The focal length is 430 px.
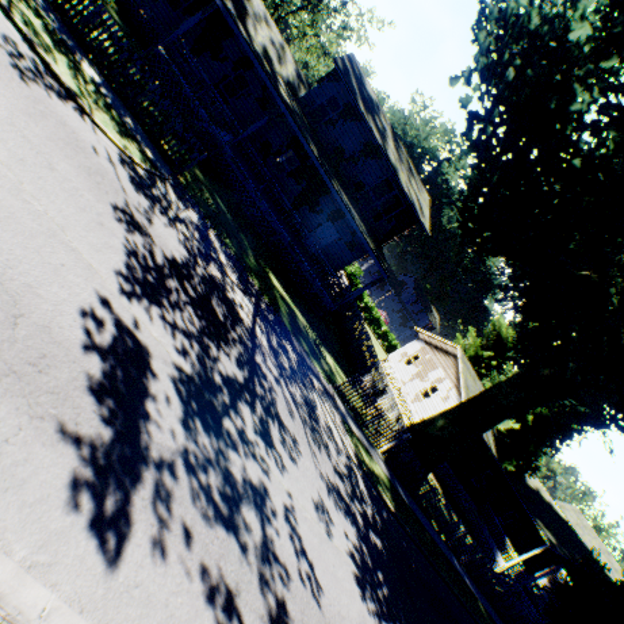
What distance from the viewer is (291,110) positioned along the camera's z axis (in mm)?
20369

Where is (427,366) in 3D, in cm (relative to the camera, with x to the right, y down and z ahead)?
(982, 447, 3713)

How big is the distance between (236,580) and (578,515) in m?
62.1

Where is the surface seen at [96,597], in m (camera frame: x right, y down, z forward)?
(-2.11, 2.78, 4.48)

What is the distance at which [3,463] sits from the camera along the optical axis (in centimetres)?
428

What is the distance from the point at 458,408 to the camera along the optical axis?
20789mm

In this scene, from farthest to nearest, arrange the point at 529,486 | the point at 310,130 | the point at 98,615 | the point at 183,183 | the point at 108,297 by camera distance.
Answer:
the point at 529,486, the point at 310,130, the point at 183,183, the point at 108,297, the point at 98,615

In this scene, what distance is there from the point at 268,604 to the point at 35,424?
14.7 ft

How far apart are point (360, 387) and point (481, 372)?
29.5 metres

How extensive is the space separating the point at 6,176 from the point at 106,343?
2.95 meters

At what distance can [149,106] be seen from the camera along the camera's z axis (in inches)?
527

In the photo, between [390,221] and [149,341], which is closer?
[149,341]

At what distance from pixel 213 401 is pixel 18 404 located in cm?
414

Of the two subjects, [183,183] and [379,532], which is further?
[183,183]

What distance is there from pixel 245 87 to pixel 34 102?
58.3 ft

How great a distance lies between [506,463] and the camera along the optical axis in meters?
33.1

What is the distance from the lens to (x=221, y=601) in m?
6.02

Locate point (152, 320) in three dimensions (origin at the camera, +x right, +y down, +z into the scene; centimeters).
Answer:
(-297, 12, 815)

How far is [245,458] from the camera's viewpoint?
8620 millimetres

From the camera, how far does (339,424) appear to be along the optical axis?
628 inches

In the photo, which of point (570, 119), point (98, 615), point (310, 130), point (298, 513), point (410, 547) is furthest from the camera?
point (310, 130)

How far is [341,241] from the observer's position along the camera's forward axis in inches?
1084

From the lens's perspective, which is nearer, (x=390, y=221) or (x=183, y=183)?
(x=183, y=183)
